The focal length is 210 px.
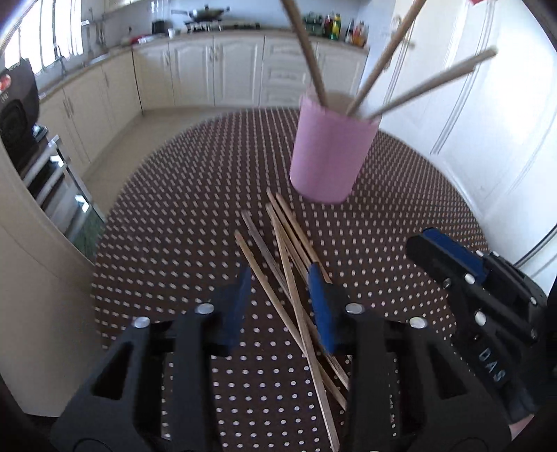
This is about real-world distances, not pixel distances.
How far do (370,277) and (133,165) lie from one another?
1.58 metres

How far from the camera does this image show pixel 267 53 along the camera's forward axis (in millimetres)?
1340

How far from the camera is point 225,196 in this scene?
0.24 meters

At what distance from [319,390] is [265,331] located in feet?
0.23

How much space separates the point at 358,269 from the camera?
0.665ft

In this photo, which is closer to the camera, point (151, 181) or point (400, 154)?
point (151, 181)

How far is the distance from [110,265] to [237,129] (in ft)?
0.90

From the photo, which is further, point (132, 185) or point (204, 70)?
point (204, 70)

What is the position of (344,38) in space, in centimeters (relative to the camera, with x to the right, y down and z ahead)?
(54.0, -151.0, 131.6)

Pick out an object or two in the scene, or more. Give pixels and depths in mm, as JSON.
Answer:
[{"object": "table", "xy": [167, 222], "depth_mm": 211}, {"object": "pink cup", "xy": [330, 153], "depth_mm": 194}]

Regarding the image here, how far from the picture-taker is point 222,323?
7.3 cm

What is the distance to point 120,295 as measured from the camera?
155 millimetres

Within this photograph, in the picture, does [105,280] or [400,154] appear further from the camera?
[400,154]

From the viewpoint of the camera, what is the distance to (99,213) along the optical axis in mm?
704

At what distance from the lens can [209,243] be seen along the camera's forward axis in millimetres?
204

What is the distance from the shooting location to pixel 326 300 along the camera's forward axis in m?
0.09

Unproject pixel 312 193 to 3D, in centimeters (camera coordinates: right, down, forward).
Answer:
(3.6, -2.5, 24.2)

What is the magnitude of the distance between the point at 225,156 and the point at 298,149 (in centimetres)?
12.0
